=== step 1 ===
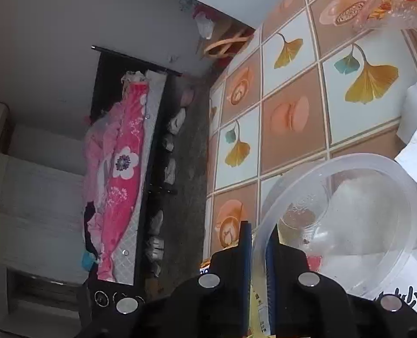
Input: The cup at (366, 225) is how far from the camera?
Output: Approx. 0.130 meters.
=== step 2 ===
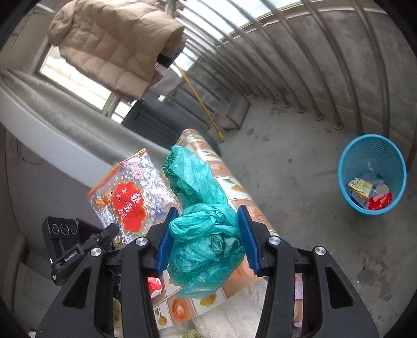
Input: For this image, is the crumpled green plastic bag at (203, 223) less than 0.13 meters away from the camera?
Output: Yes.
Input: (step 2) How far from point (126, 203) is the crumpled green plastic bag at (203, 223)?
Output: Approx. 0.154 meters.
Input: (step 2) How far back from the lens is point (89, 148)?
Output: Approx. 0.907 meters.
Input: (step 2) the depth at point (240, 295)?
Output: Approx. 0.183 meters.
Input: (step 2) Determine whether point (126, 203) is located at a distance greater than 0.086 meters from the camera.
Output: Yes.
